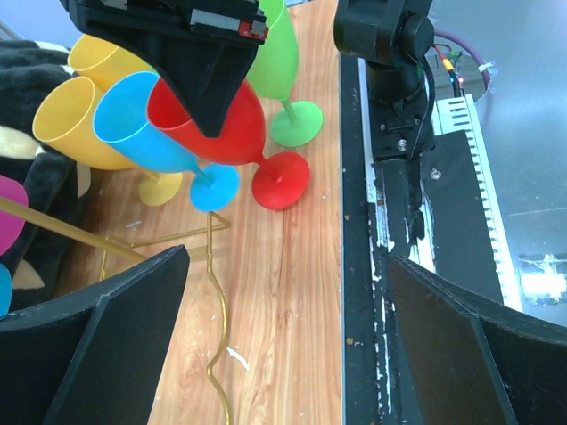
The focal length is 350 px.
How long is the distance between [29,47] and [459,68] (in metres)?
0.56

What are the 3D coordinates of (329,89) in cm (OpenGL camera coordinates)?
(6.3, 16.9, -48.0)

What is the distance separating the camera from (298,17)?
56.6 centimetres

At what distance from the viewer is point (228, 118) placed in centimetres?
27.7

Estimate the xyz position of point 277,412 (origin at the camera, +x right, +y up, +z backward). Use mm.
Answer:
(-6, -194, -331)

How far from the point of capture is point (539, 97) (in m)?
0.37

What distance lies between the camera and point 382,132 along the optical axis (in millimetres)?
412

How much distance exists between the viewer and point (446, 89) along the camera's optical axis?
0.42 metres

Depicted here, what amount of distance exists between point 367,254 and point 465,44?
0.949 feet

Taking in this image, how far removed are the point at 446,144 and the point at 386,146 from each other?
0.07 meters

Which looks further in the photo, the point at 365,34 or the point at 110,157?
the point at 110,157

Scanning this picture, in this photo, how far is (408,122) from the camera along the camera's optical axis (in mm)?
401

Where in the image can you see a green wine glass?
[275, 53]

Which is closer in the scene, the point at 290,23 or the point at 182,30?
the point at 182,30

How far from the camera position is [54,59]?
0.48 metres

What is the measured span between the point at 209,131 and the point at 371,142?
0.730ft

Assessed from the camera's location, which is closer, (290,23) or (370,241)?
(290,23)

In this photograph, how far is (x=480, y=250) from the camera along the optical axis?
0.33 meters
